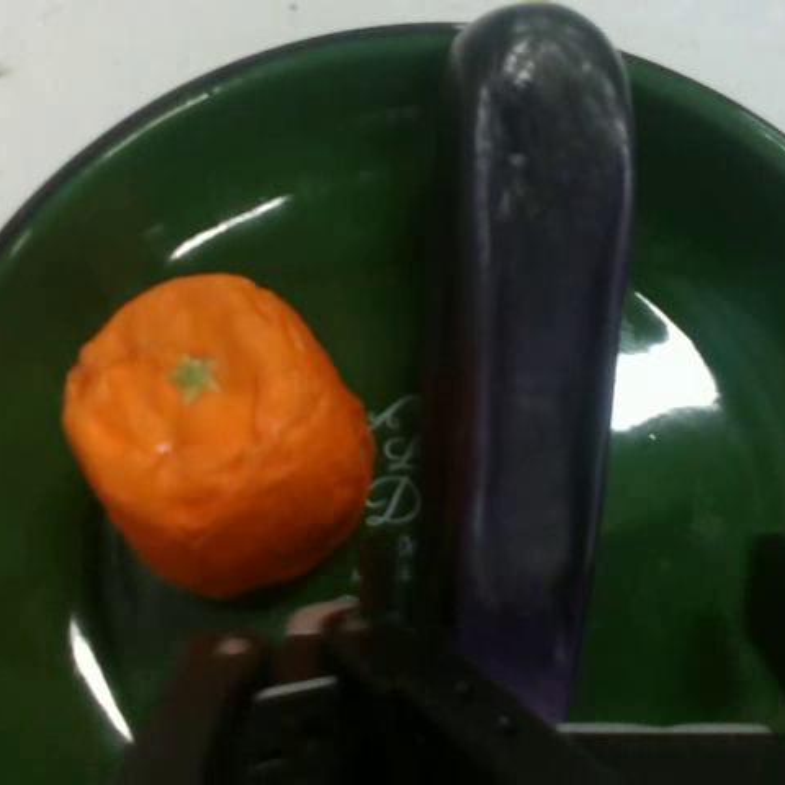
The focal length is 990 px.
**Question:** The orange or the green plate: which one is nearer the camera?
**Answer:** The orange.

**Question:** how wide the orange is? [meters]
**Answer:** Around 0.052 m.

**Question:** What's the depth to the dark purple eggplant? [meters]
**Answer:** Around 0.186 m.

